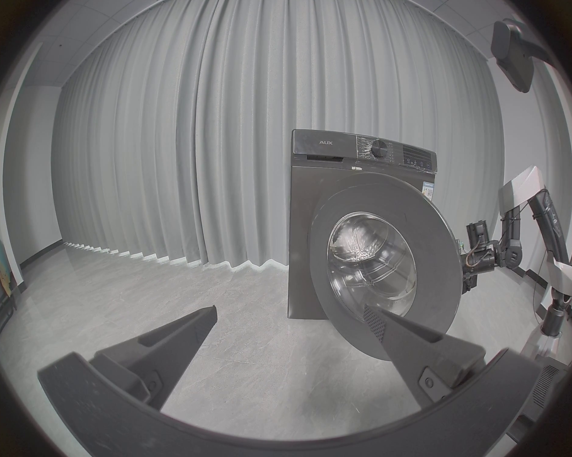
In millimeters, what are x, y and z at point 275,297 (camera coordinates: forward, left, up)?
(893, 66, -416)

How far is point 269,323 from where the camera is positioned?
71.0cm

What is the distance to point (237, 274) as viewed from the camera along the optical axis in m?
1.105

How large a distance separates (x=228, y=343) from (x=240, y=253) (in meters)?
0.696

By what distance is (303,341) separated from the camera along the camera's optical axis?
61.9 cm

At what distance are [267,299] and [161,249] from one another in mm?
1060

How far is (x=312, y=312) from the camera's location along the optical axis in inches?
27.54

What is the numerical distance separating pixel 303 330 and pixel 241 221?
0.820 meters

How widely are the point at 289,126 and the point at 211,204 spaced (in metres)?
0.749

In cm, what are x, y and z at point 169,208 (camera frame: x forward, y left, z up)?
(105.5, 90.7, 15.3)

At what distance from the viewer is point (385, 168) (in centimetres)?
47.3

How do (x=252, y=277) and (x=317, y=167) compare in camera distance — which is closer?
(x=317, y=167)

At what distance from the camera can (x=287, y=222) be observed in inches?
42.47

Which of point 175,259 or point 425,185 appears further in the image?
point 175,259

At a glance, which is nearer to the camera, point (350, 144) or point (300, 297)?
point (350, 144)

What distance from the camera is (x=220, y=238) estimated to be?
1.164 m

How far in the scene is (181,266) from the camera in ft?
3.753

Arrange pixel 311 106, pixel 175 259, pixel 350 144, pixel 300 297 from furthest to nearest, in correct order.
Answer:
pixel 175 259
pixel 311 106
pixel 300 297
pixel 350 144

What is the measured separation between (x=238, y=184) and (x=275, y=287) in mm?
741

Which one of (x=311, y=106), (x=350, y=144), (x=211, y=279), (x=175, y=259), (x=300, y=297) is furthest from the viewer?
(x=175, y=259)

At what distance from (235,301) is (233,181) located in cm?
77.1

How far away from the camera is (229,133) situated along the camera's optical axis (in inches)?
35.54

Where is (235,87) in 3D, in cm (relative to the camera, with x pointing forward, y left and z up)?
(80.2, 33.8, 93.8)
